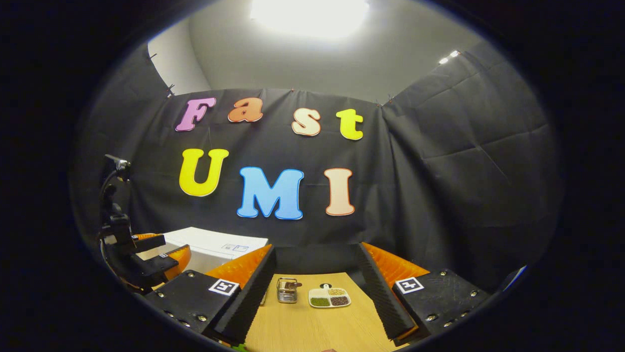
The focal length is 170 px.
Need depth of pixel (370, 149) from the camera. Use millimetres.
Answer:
It's roughly 964 mm from the lens.
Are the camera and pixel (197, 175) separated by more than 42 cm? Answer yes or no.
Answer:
Yes
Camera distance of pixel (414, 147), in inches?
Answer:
It's roughly 30 in from the lens.
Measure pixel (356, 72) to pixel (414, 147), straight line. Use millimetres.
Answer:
About 1863 mm apart.
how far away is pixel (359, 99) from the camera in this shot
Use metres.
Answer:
It's roughly 1.11 m from the lens.
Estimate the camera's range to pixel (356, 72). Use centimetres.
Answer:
182 cm.
